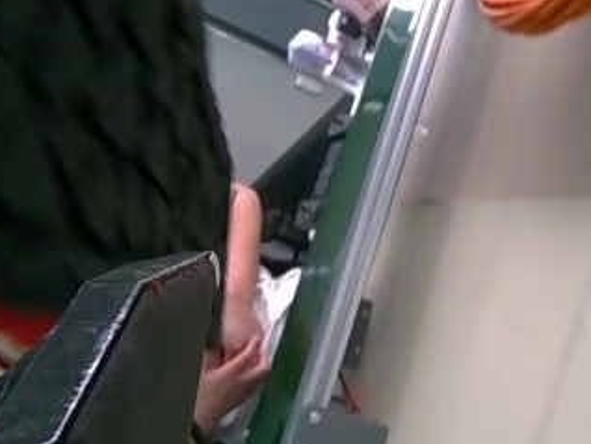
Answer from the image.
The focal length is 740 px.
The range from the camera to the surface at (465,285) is 45.9 cm.
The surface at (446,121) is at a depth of 59.4 cm.
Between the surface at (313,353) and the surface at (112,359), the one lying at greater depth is the surface at (313,353).
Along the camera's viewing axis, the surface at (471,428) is 39.0 cm out.
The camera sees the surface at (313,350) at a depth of 48.4 cm.
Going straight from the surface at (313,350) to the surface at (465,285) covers 10.8 cm.
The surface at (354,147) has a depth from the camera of 53.8 cm.
